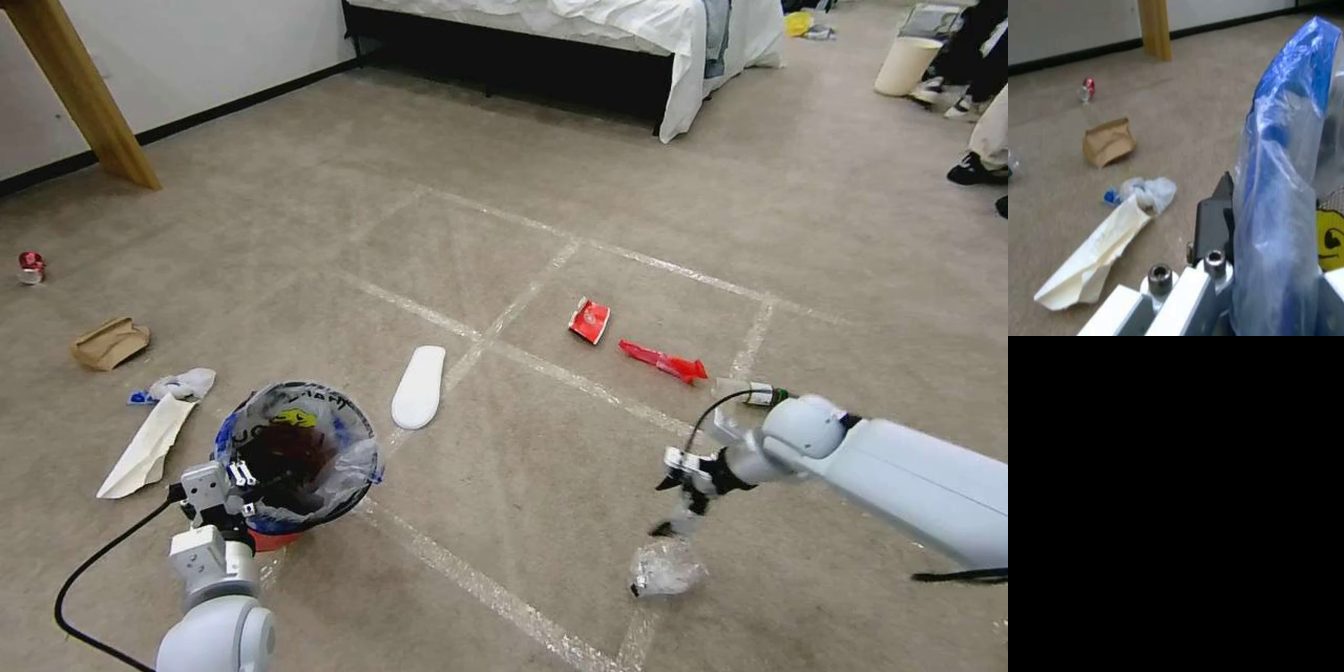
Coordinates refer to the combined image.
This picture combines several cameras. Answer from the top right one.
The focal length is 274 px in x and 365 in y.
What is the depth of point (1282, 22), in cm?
237.2
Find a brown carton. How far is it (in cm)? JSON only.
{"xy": [1108, 141], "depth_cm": 84.5}
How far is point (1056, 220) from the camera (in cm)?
67.8
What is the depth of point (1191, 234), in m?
0.619
